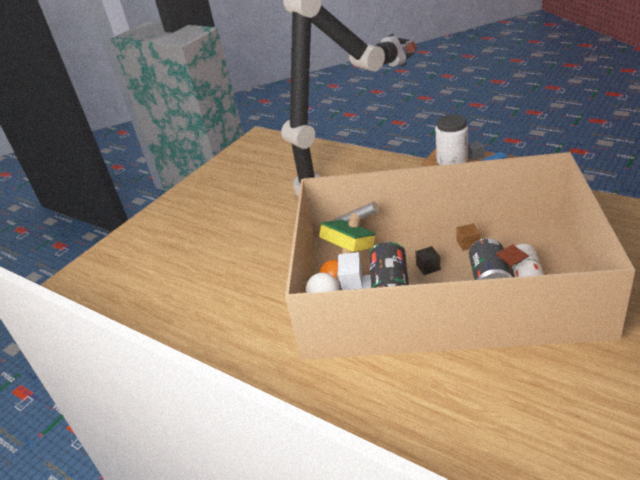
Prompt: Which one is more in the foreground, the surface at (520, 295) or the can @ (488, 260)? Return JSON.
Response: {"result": "surface at (520, 295)"}

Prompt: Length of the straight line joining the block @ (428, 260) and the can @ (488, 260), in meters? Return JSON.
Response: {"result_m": 0.13}

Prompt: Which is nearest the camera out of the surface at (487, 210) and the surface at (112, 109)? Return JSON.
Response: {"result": "surface at (487, 210)"}

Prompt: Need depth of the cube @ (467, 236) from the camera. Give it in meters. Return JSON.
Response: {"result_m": 1.37}

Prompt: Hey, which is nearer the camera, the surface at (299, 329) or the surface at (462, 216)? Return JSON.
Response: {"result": "surface at (299, 329)"}

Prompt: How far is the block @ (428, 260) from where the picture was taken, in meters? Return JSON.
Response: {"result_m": 1.32}

